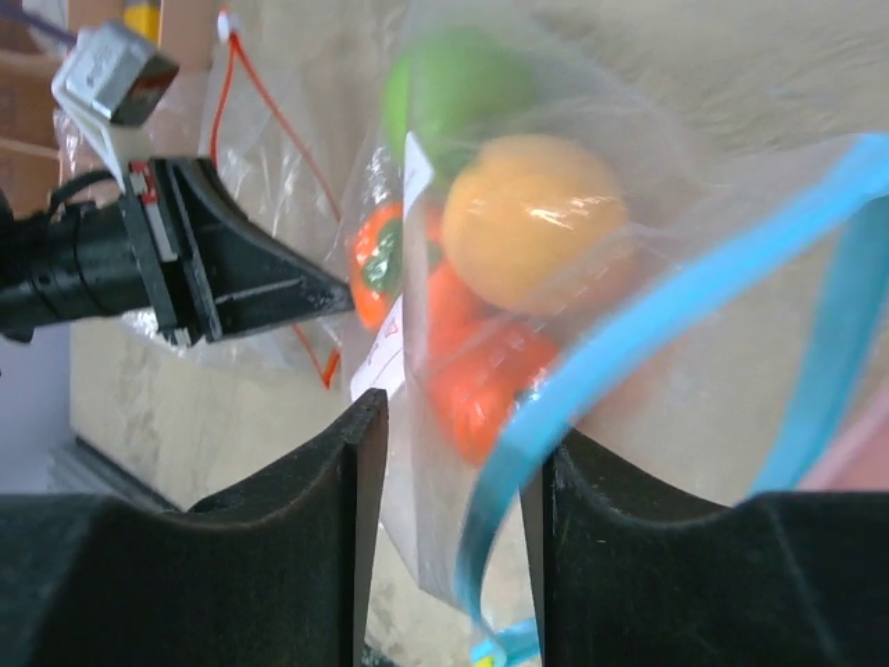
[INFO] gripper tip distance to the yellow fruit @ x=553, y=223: 11 centimeters
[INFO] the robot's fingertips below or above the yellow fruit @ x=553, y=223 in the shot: below
